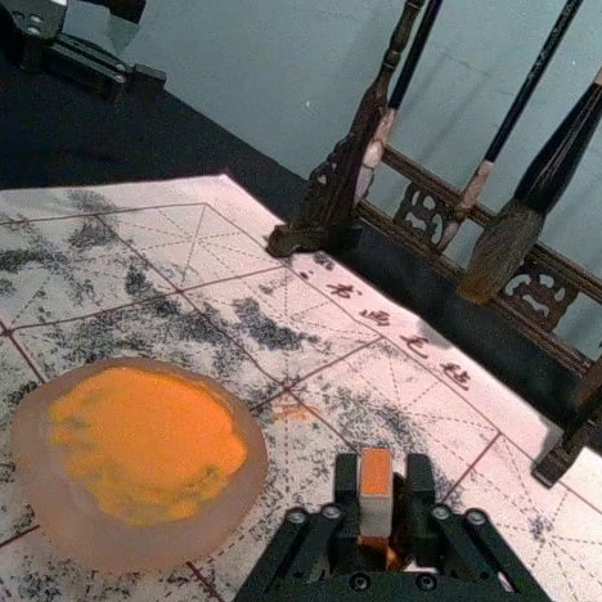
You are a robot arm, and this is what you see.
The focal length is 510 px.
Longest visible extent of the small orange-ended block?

2.5 cm.

